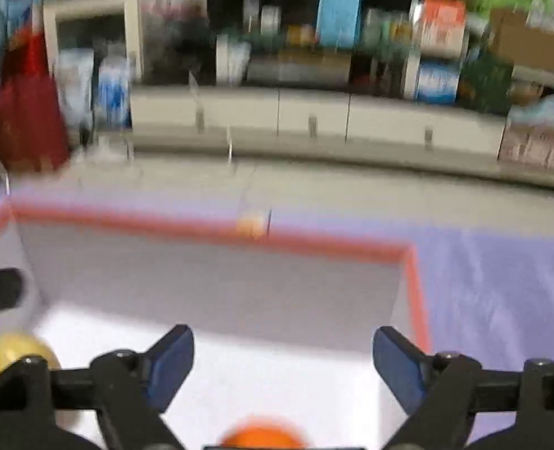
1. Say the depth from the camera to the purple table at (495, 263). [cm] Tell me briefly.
Estimated at 38.5 cm.
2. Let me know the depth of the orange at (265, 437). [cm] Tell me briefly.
The camera is 19.1 cm from the orange at (265, 437).
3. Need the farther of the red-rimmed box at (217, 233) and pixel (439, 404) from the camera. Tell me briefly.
The red-rimmed box at (217, 233), I'd say.
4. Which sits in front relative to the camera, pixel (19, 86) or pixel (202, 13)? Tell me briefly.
Looks like pixel (19, 86).
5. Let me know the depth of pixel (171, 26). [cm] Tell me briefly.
Around 146.9 cm.
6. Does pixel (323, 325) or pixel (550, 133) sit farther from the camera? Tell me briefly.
It's pixel (550, 133).
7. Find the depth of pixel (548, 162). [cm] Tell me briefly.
Close to 132.7 cm.
